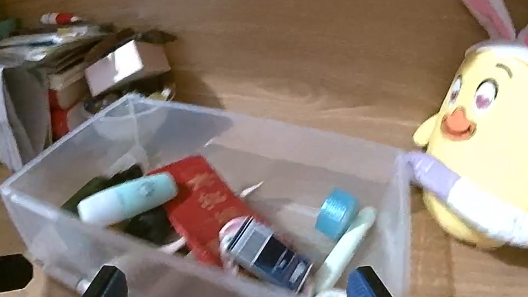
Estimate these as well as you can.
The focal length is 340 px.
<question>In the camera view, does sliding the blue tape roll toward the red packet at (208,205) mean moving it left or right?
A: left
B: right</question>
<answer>A: left</answer>
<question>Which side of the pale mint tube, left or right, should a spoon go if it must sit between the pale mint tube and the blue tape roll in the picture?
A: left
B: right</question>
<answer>B: right</answer>
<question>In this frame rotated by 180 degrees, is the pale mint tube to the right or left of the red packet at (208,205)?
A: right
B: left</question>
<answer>A: right</answer>
